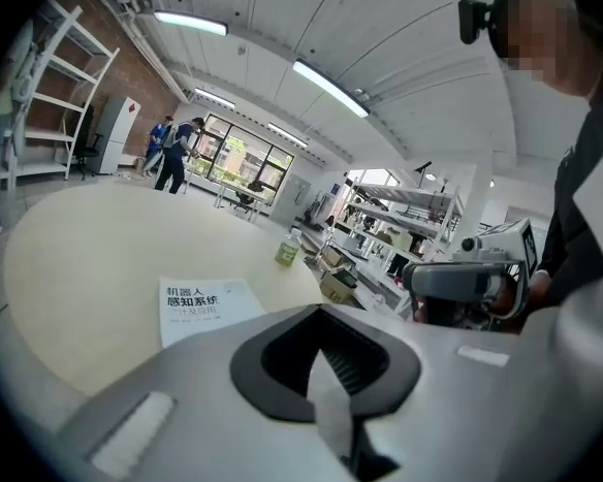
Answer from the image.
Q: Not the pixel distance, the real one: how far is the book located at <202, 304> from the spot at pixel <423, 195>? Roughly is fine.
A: ~8 feet
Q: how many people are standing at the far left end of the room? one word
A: Two
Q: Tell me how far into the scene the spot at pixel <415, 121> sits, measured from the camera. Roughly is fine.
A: ~5 feet
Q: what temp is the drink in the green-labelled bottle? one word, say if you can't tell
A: Unknown
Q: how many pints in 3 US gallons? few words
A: 24 pints
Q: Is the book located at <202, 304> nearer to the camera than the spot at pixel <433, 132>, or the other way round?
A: The book located at <202, 304>
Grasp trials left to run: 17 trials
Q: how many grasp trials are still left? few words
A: 17 trials
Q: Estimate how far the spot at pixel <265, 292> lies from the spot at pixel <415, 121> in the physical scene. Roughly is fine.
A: ~9 feet
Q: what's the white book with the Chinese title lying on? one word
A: Table
